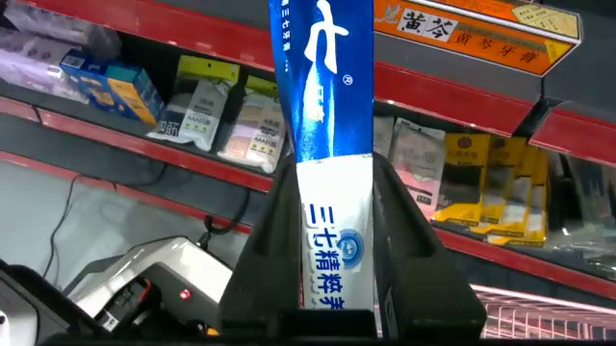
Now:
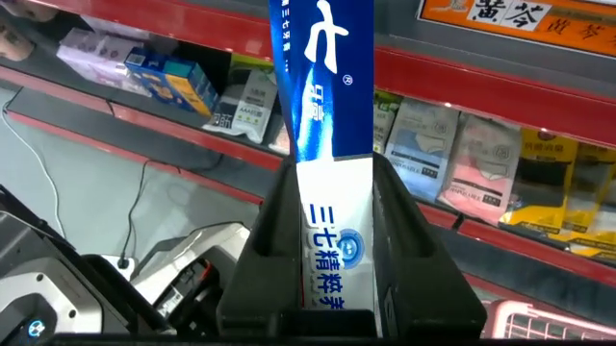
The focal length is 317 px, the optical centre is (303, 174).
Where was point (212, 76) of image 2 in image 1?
[158, 84]
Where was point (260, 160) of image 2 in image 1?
[208, 169]
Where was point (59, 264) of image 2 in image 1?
out of view
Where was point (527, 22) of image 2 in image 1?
[442, 34]
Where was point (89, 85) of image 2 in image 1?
[10, 88]
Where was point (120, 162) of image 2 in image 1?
[43, 179]
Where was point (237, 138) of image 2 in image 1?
[183, 147]
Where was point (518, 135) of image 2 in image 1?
[442, 144]
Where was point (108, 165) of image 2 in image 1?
[26, 182]
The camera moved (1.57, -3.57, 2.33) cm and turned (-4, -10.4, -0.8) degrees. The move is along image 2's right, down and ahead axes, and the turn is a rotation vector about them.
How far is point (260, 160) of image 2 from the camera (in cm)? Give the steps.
Match in image 1: (208, 169)
Lens distortion: small
Corrected for the turn = (208, 169) rotated by (4, 10.4, 0.8) degrees = (268, 146)
Shift in y = 146 - 160 = -14 px
Pixels from centre = 146 - 174 = -28 px
Depth = (focal length * move down - pixels from centre * move ahead) / shift = (317 * (-3.57) - (-28) * 2.33) / (-14) = (-1131.69 - (-65.24)) / (-14) = -1066.45 / (-14) = 76.2 cm
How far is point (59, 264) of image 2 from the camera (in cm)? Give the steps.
Match in image 1: out of view, so can't triangulate
Estimated depth ~ 37.1 cm
